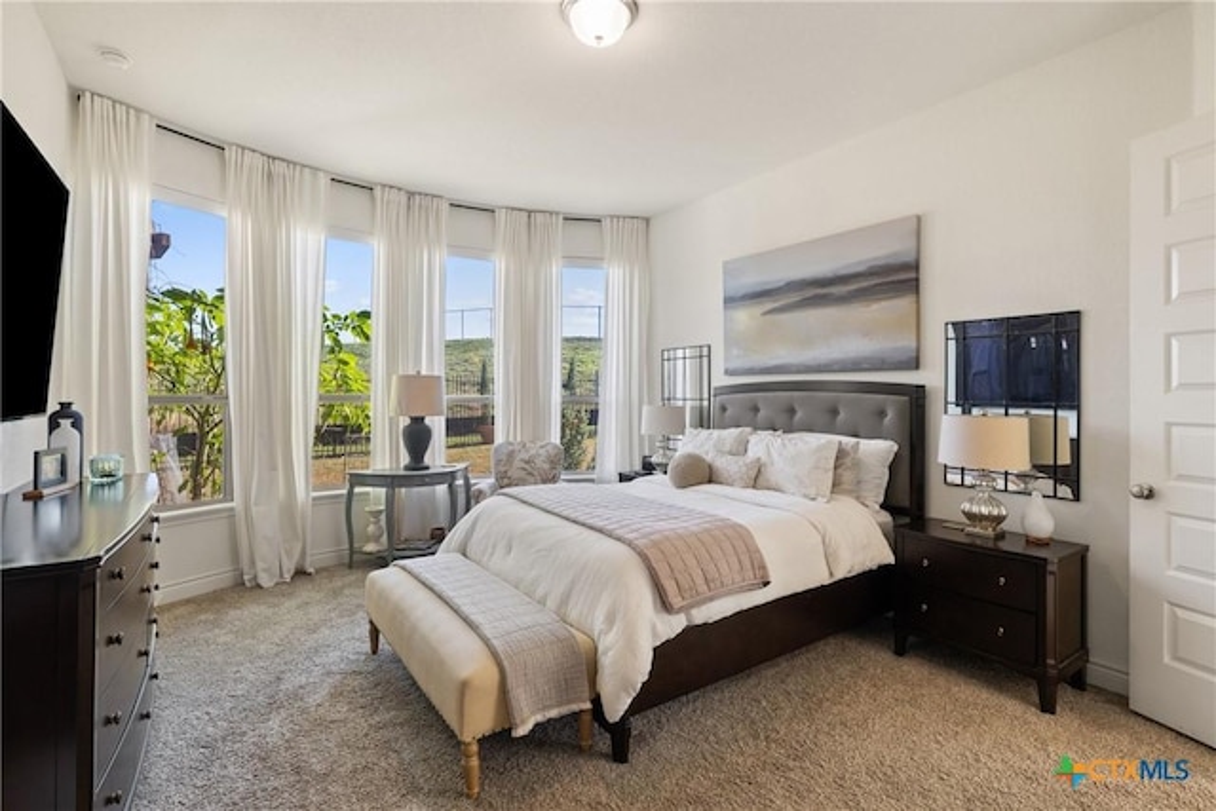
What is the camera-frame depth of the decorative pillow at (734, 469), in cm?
363.7
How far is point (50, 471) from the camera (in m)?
2.167
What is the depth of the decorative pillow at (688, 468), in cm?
372.9
